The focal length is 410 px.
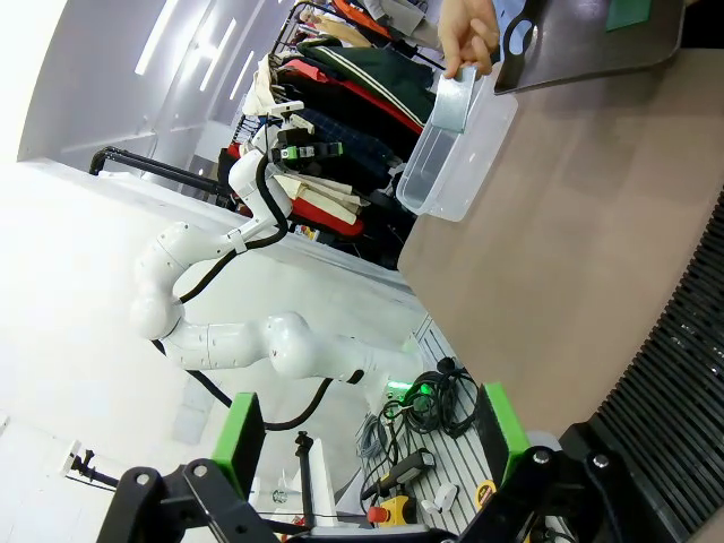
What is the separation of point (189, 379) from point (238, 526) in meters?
2.33

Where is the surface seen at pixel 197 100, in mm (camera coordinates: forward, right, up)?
(4819, -2232, 2434)

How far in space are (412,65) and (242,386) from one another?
6.145ft

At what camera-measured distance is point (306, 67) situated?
1695mm

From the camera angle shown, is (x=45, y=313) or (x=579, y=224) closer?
(x=579, y=224)

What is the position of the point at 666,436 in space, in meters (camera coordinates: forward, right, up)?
(0.277, 0.275, -0.140)

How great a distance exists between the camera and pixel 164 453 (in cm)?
232.7

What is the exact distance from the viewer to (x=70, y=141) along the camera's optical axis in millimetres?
2052

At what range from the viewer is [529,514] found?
7.8 centimetres

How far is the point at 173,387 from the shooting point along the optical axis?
2.14 metres

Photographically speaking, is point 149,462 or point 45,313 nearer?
point 45,313

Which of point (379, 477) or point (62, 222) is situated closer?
point (379, 477)

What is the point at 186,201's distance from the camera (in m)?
2.11

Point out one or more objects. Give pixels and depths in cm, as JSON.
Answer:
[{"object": "box", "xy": [453, 158], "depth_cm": 74.2}, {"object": "rack", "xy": [679, 361], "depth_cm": 29.5}]

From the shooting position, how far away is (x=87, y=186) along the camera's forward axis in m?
1.69

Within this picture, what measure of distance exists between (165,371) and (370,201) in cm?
148.9

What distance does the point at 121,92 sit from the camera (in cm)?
250.1

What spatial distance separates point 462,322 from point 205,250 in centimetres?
59.5
